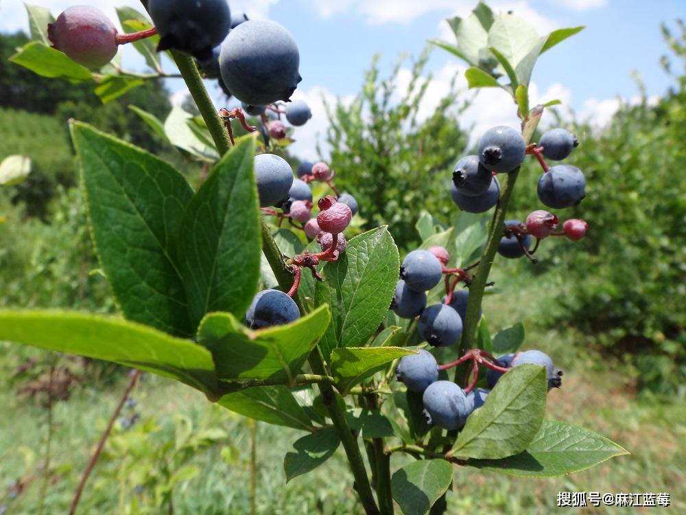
Tell me which of the red unripe blueberry at x=84, y=36 and the fruit stalk at x=492, y=246 sits nearer to the lens. Tell me briefly. Answer: The red unripe blueberry is nearer.
Find the depth of the cluster of blueberries at x=451, y=394. Tell me briefly. Answer: Close to 14.5 centimetres.
I want to know how far the blue ripe blueberry at x=260, y=62 is from the camera. Tell me briefly. Answer: That's 10.4 centimetres.
How far is the surface at x=211, y=266 from where the picture was taken? Tell me briefly. Answer: 9.0 centimetres, roughly.
